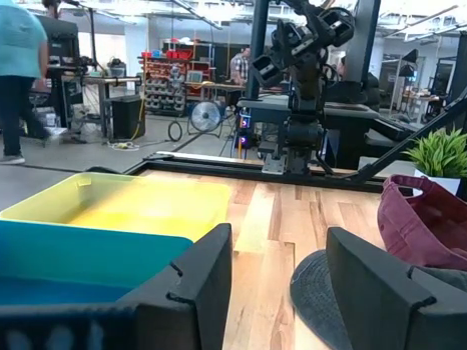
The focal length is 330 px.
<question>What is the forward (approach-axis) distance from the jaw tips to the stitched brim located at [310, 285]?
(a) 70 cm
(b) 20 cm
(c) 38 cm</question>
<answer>(b) 20 cm</answer>
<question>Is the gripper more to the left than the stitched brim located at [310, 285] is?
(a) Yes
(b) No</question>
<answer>(a) Yes</answer>
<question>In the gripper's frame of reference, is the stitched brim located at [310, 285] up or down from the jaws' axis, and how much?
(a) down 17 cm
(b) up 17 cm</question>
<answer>(a) down 17 cm</answer>
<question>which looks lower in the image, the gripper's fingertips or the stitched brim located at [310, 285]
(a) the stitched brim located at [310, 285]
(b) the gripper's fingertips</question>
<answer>(a) the stitched brim located at [310, 285]</answer>
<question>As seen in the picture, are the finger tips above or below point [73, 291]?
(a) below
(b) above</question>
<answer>(b) above</answer>
